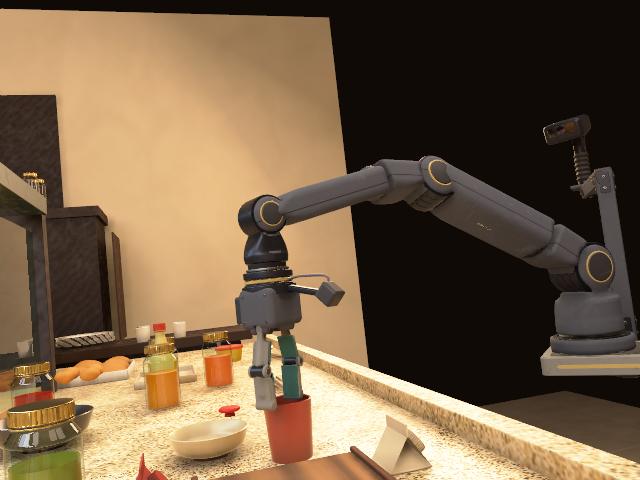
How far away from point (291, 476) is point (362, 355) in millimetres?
2851

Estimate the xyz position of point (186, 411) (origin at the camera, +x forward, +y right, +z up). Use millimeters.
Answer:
(1080, -264, -339)

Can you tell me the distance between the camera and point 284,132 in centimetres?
337.0

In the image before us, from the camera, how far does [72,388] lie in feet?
5.155

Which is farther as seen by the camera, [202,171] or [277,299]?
[202,171]

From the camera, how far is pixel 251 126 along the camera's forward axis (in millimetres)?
3320

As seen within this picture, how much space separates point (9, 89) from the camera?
299.3 centimetres

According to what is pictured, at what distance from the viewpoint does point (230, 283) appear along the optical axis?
125.54 inches

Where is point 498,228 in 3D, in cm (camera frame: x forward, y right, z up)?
(88.4, 28.8, 1.9)

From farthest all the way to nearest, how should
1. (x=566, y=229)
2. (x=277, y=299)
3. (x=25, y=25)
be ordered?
1. (x=25, y=25)
2. (x=566, y=229)
3. (x=277, y=299)

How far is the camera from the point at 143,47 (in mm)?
3203

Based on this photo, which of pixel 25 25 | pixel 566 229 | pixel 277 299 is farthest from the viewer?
pixel 25 25

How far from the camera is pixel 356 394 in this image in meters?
1.067

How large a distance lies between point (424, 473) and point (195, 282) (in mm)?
2664

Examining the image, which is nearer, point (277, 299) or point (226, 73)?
point (277, 299)

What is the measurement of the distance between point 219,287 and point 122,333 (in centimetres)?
61.7

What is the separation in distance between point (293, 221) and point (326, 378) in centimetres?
66.3

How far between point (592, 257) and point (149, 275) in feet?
8.518

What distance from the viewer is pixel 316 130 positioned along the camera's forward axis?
134.84 inches

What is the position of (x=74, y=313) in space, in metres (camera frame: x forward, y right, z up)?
(2.618, -1.175, -0.352)

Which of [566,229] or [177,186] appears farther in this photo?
[177,186]

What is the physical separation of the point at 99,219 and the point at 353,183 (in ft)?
7.722

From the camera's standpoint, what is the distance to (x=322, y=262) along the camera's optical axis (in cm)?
334.5
